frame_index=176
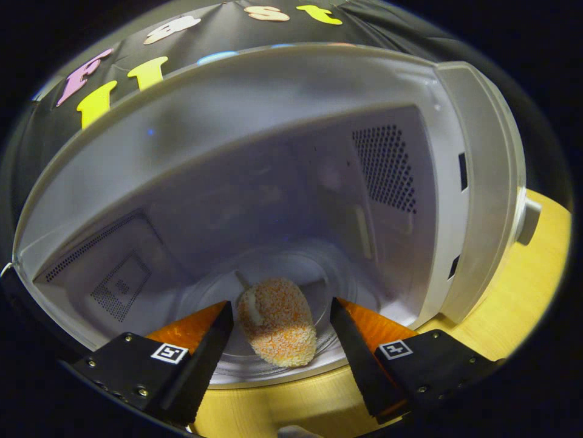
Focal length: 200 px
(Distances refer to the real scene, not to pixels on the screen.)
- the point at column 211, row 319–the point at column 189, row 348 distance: 3.8 cm
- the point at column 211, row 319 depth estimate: 10.5 cm
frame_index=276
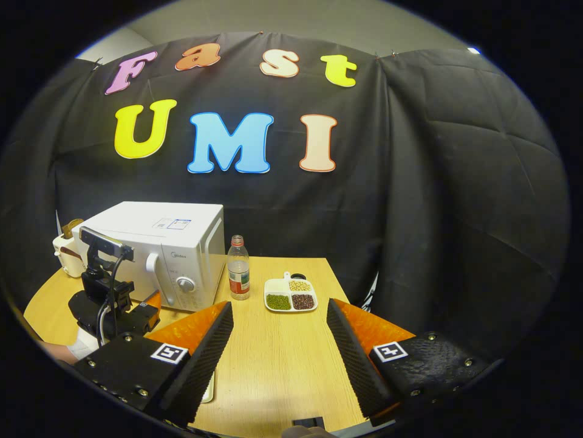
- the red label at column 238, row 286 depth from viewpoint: 49.4 cm
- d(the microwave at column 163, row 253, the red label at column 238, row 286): 23.9 cm
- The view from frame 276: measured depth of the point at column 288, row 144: 77.4 cm
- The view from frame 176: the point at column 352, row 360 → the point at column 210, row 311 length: 10.2 cm
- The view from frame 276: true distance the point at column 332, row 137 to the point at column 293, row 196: 34.9 cm
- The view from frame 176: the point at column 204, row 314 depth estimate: 11.2 cm
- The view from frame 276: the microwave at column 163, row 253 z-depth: 33.4 cm
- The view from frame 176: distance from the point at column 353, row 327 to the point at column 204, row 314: 9.9 cm
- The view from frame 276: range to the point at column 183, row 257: 34.3 cm
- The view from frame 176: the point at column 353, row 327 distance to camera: 9.5 cm
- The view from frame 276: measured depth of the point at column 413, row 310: 62.1 cm
